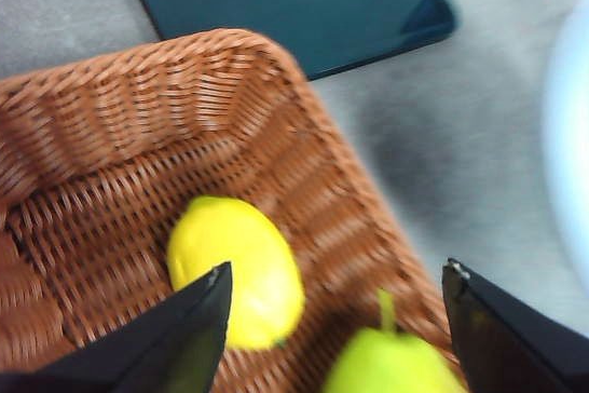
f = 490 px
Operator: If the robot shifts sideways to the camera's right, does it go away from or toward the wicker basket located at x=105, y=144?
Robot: Away from
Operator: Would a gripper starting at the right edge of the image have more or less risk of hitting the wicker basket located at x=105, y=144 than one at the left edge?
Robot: Less
